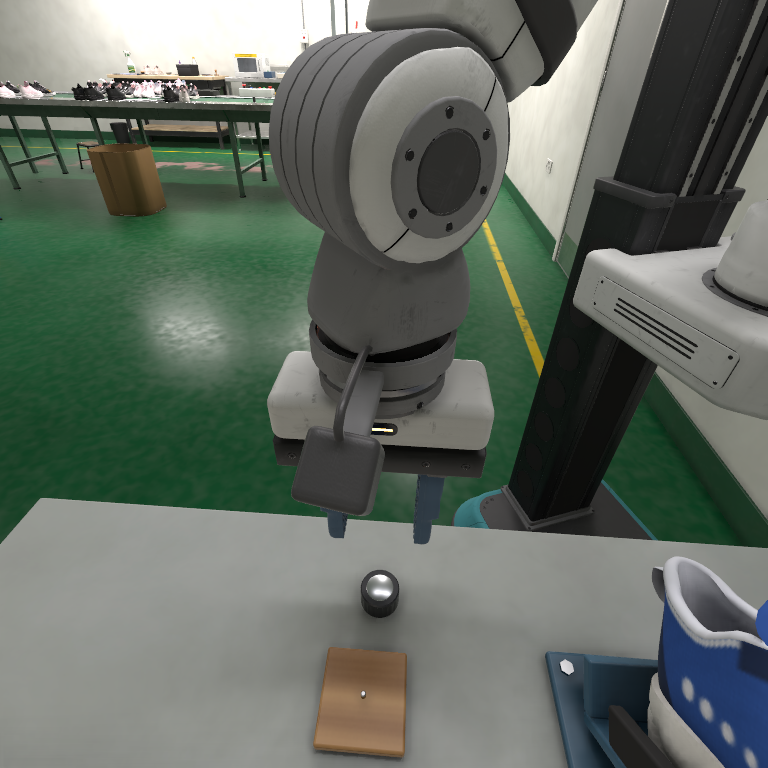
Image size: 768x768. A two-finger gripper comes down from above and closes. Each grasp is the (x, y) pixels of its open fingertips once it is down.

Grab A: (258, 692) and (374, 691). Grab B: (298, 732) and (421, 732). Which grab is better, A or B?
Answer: B

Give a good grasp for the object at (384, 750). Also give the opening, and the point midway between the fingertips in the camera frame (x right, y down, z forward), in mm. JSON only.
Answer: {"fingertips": [[306, 694], [421, 704]], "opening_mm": 82, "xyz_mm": [-14, 223, 302]}

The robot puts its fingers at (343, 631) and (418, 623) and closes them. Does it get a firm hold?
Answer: No

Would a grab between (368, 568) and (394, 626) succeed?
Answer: Yes

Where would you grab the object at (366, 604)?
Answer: [[349, 596], [410, 597]]

